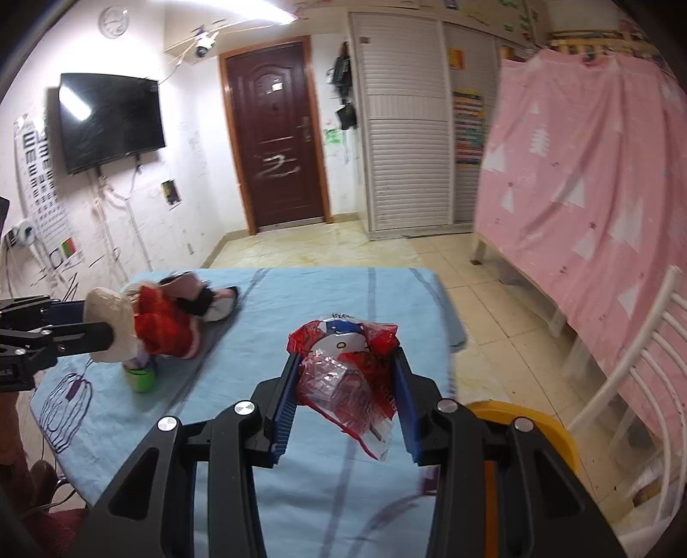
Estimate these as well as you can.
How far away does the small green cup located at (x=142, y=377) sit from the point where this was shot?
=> 19.5 cm
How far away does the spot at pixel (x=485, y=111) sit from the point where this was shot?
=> 166.0 cm
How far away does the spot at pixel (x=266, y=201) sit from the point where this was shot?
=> 255.6 cm
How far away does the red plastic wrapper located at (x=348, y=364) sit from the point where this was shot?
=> 10.1 cm
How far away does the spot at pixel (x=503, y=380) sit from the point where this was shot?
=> 97.6 cm
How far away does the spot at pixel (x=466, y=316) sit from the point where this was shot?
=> 135.4 cm
